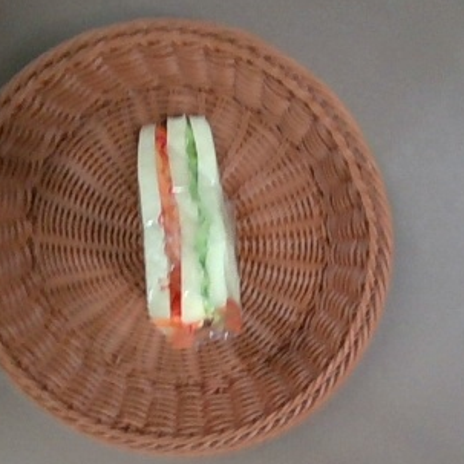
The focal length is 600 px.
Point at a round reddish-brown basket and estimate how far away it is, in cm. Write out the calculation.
Pixel: (45, 210)
Edge pixels: (171, 20), (171, 454)
Apparent size = 454 - 20 = 434 px
Real size ≈ 29.1 cm
Depth = focal length · real size / apparent size = 600 · 29.1 / 434 = 40.2 cm
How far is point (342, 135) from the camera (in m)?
0.369
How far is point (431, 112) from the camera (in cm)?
41.3
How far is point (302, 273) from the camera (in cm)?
43.1
